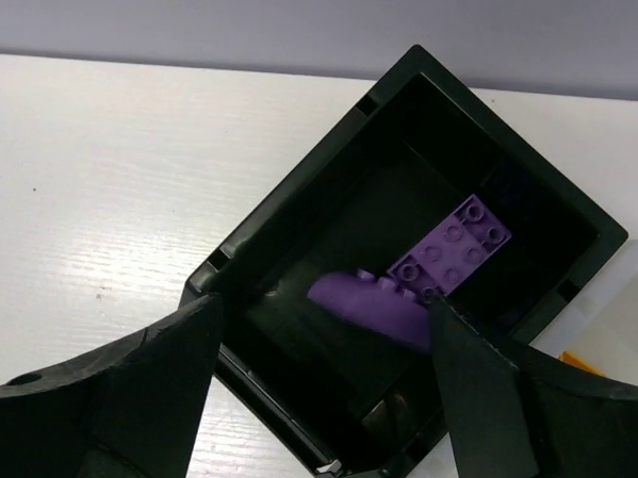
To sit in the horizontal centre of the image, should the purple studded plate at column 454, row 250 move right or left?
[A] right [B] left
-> B
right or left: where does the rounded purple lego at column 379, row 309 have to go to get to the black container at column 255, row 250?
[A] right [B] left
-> B
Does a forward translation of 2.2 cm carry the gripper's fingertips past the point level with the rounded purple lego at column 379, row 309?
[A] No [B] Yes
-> A
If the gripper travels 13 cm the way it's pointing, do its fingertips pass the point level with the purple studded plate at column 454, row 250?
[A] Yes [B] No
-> A
